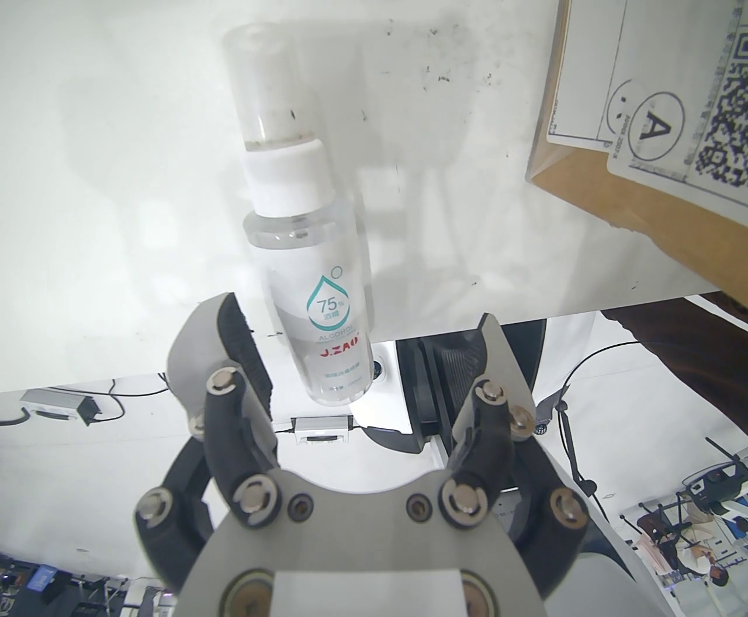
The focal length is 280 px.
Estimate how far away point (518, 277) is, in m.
0.147
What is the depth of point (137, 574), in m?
2.451
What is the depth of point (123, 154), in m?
0.099
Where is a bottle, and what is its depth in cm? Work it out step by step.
Position in the image: (300, 228)
Edges: (246, 232), (342, 198)
Apparent span = sqrt((342 - 246)^2 + (232 - 198)^2) = 102 px
Real span ≈ 3.4 cm
Depth = focal length * real span / apparent span = 280 * 3.4 / 102 = 9.3 cm
